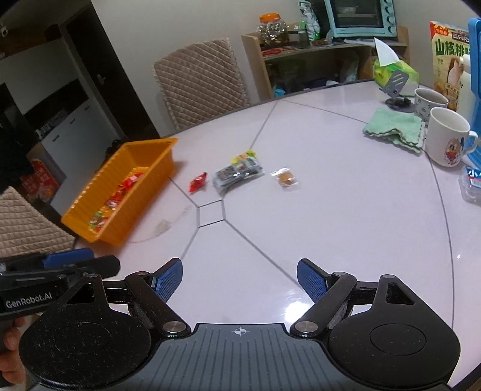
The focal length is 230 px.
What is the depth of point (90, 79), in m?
2.172
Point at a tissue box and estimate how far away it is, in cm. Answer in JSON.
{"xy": [383, 74], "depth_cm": 45.8}
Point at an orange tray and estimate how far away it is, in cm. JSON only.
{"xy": [117, 226], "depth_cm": 35.9}
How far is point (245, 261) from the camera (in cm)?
29.1
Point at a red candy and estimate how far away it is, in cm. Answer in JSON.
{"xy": [197, 183], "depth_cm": 40.8}
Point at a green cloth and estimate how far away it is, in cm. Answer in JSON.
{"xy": [403, 129], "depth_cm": 32.3}
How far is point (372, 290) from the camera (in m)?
0.078
